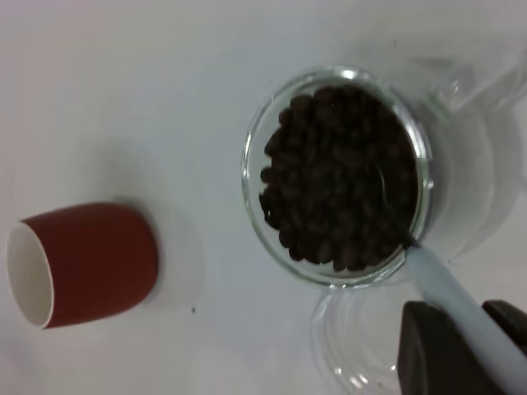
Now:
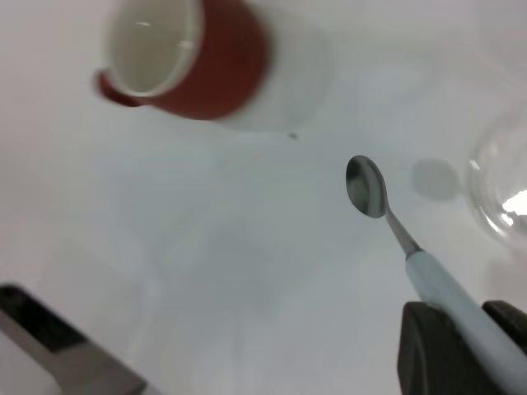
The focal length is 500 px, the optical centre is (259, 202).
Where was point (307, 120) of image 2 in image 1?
[203, 295]
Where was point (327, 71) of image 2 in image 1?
[206, 249]
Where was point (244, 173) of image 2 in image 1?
[173, 347]
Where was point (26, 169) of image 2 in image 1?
[39, 351]
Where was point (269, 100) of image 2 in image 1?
[174, 279]
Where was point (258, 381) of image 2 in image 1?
out of view
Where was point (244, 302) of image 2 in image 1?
out of view
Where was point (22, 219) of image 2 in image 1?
out of view
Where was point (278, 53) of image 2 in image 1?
[170, 236]
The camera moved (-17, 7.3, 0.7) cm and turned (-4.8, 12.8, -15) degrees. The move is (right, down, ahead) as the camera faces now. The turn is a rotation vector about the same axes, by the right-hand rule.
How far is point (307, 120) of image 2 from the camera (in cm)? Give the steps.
Match in image 1: (203, 295)
Lens distortion: small
Corrected for the turn = (203, 295) rotated by (4.8, -12.8, 15) degrees = (69, 223)
Parallax in x = 69 − 307 = -238 px
Pixels from centre = 69 − 259 = -190 px
Depth = (focal length × move right − pixels from centre × move ahead) / parallax = (500 × (-17) − (-190) × 0.7) / (-238) = (-8500 − (-133)) / (-238) = -8367 / (-238) = 35.2 cm
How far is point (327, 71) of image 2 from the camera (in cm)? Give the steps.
Match in image 1: (206, 249)
Lens distortion: small
Corrected for the turn = (206, 249) rotated by (4.8, -12.8, 15) degrees = (84, 177)
Parallax in x = 84 − 327 = -243 px
Pixels from centre = 84 − 259 = -175 px
Depth = (focal length × move right − pixels from centre × move ahead) / parallax = (500 × (-17) − (-175) × 0.7) / (-243) = (-8500 − (-122.5)) / (-243) = -8377.5 / (-243) = 34.5 cm
